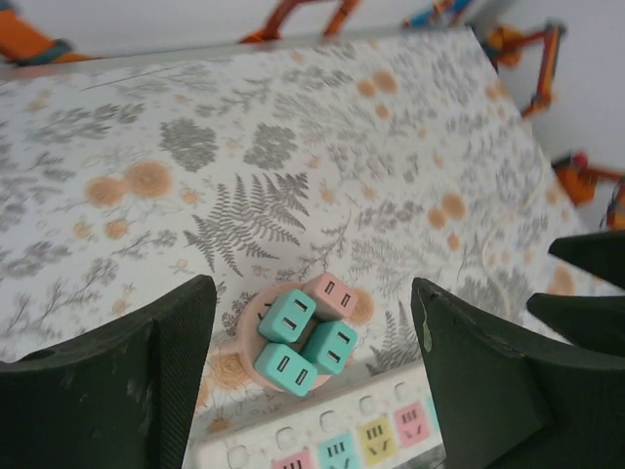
If I'm looking through this camera, how far away is the spot at pixel column 180, row 220?
A) 74.0 cm
B) 18.8 cm
C) 37.3 cm
C)

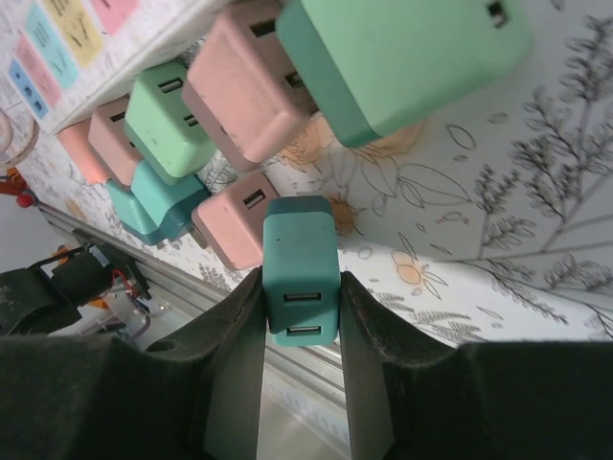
If I'm looking through this camera, how far away is the spot at pixel column 439, row 53?
A) 4.8 cm
B) 7.5 cm
B)

